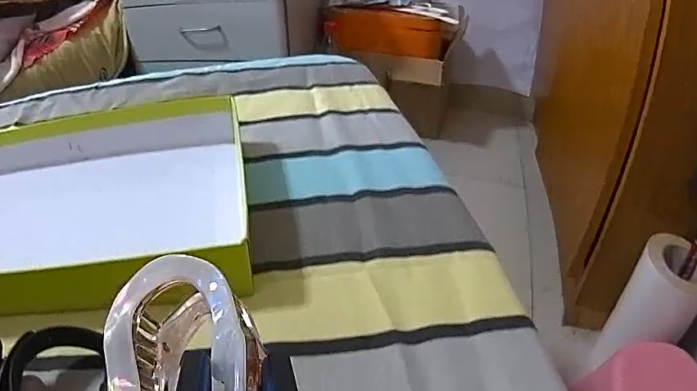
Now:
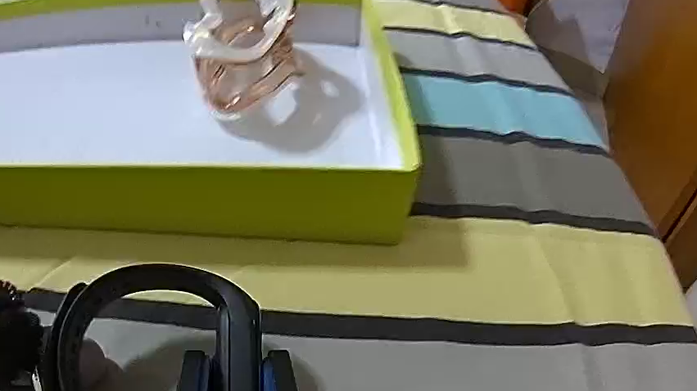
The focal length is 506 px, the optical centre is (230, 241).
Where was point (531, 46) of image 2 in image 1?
[395, 106]
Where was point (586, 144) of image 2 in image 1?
[426, 186]
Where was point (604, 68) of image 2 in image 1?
[528, 91]
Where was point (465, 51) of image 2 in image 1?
[328, 127]
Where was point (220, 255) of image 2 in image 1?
hidden
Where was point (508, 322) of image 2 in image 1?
[337, 337]
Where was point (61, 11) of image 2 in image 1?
[5, 146]
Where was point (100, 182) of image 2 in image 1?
[40, 279]
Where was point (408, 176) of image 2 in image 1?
[240, 246]
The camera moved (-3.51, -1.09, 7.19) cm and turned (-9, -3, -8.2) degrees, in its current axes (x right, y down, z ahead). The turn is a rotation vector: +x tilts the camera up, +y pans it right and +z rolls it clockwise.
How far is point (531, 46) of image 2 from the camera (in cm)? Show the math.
Match in image 1: (395, 106)
Lens distortion: too large to triangulate
Depth ≈ 26.6 cm
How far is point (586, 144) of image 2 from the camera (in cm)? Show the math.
Match in image 1: (426, 186)
Lens distortion: too large to triangulate
Depth ≈ 19.9 cm
